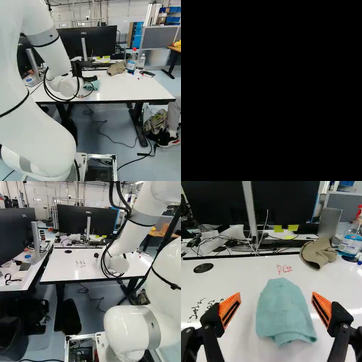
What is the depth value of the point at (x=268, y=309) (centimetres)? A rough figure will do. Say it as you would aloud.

Twenty-three centimetres.

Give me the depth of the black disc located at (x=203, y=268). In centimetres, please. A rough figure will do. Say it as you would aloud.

Forty-six centimetres.

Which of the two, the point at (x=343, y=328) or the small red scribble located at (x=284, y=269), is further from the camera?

The small red scribble located at (x=284, y=269).

